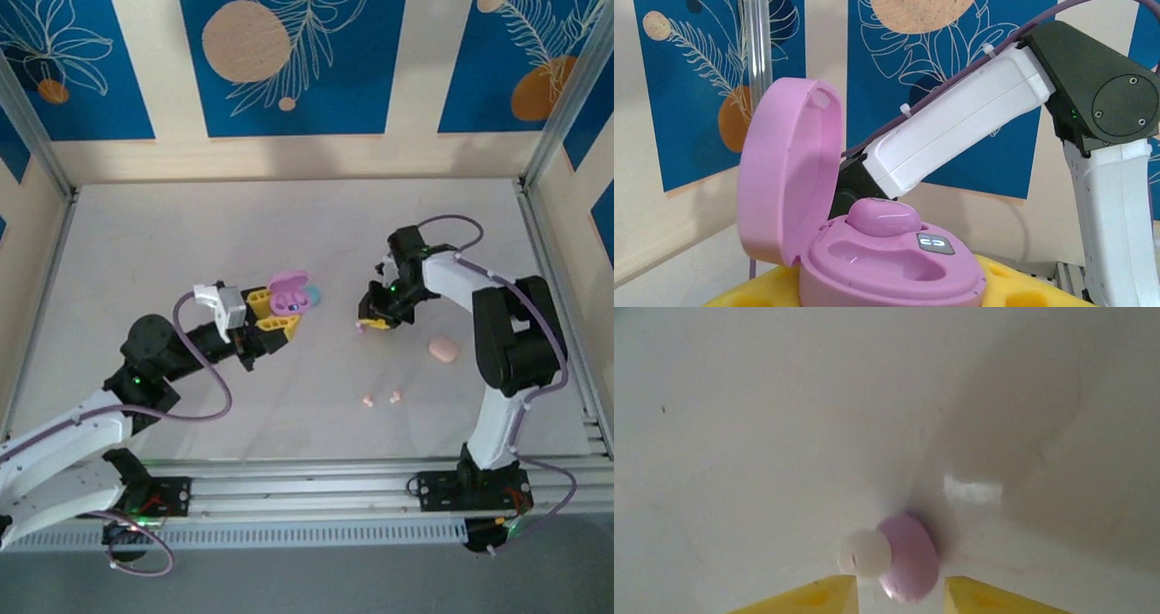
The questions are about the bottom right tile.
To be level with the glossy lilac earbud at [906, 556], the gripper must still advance 12 mm.
